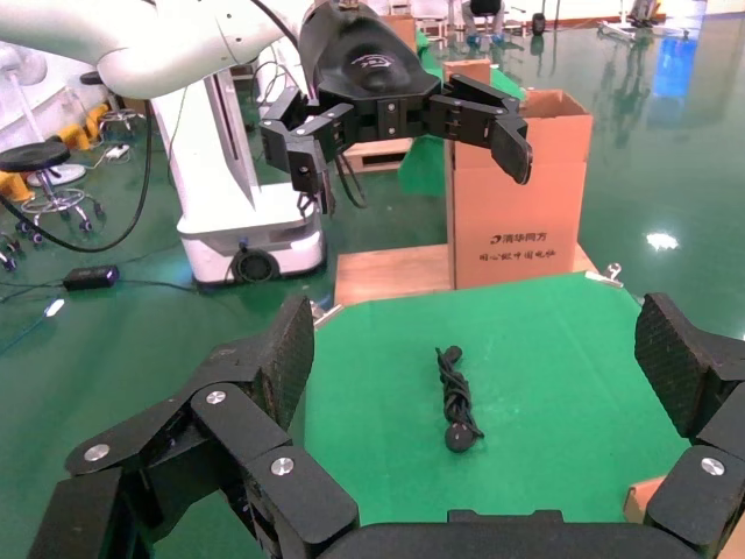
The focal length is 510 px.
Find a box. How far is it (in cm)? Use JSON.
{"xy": [512, 221], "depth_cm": 132.9}
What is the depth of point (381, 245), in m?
2.074
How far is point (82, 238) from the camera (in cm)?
219.5
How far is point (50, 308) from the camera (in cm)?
184.1
